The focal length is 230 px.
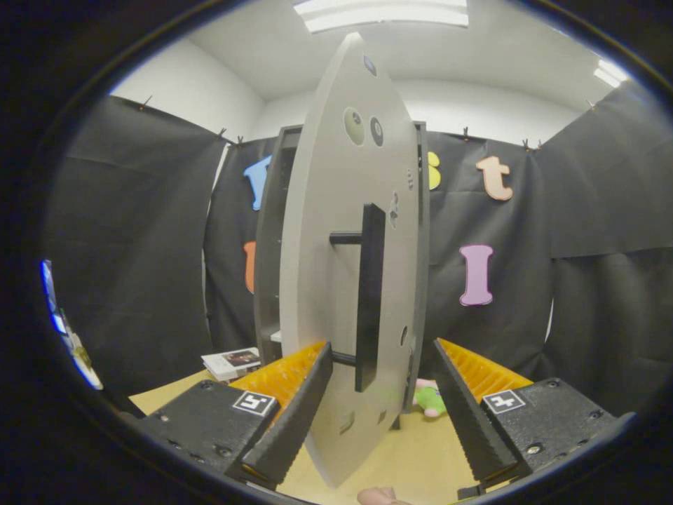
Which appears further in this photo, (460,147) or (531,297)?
(460,147)

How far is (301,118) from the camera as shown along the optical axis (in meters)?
1.522

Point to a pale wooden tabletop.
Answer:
[404, 456]

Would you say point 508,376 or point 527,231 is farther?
point 527,231

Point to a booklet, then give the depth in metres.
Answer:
(232,362), 0.682 metres

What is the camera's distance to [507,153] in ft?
2.824

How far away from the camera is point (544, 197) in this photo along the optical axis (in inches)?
29.87

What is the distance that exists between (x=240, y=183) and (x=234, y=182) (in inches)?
1.87

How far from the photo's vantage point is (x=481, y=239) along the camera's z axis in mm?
861

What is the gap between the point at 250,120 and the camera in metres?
1.653

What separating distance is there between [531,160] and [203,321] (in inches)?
81.39

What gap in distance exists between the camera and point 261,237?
0.525 meters

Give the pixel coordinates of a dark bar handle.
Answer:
(369, 295)

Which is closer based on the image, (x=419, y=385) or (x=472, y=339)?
(x=419, y=385)

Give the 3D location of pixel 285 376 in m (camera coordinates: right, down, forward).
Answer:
(-0.030, 0.075, 0.104)

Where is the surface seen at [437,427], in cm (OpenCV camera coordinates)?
(25.7, 57.7, 41.9)

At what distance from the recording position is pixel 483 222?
0.872 metres

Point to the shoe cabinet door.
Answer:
(334,280)

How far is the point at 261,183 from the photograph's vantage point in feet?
3.717

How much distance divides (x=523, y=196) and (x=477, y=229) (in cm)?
33.8

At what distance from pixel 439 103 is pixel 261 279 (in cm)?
169.3
